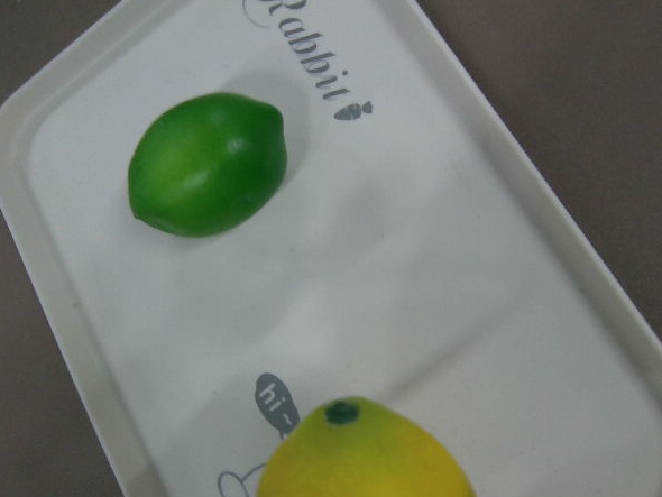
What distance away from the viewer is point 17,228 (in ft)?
0.88

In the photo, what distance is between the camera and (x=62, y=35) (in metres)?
0.28

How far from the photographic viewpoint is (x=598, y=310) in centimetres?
19.3

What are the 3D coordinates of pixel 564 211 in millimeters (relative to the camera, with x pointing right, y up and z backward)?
(85, 13, -189)

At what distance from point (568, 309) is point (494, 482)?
0.237 feet

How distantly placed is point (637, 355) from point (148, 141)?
203 millimetres

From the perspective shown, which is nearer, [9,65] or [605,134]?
[605,134]

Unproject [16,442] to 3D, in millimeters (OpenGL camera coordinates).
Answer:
(-164, -101, -268)

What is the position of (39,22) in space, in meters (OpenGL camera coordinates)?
(-0.161, 0.125, -0.281)

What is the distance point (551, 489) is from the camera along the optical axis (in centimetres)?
19.5

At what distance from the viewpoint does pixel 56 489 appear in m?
0.26

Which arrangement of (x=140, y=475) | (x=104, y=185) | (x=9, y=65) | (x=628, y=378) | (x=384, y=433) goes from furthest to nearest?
(x=9, y=65)
(x=104, y=185)
(x=140, y=475)
(x=628, y=378)
(x=384, y=433)

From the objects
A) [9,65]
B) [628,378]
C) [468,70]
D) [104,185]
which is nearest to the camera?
[628,378]

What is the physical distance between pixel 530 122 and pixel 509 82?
1.9 cm

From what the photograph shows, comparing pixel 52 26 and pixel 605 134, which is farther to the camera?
pixel 52 26

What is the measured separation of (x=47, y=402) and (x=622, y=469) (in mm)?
260

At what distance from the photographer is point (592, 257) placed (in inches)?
7.29

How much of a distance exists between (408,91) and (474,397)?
12.8 centimetres

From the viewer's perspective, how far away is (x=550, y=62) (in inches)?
8.13

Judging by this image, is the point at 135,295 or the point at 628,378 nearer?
the point at 628,378

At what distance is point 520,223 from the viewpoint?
20.5cm

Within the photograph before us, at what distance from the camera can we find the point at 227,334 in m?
0.24

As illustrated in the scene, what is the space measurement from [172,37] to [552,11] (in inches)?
6.89
